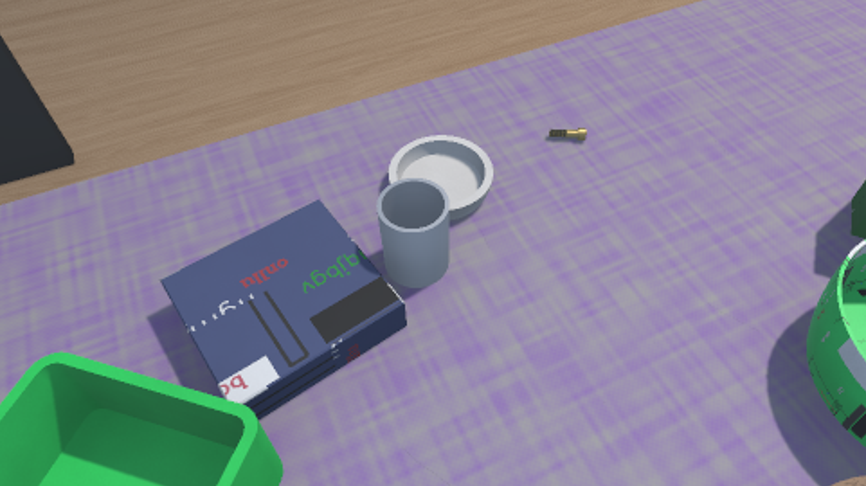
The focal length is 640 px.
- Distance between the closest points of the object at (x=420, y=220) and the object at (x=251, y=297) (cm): 1
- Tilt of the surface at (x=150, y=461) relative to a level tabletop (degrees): 0
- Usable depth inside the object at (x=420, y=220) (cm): 4
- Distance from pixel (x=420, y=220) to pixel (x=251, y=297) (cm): 9
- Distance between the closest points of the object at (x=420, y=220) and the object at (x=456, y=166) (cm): 1
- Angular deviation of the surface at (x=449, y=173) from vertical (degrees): 90
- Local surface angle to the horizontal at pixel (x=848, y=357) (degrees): 89
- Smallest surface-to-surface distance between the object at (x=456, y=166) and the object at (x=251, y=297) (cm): 4
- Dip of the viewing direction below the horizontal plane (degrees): 52
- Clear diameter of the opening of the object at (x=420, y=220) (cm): 3
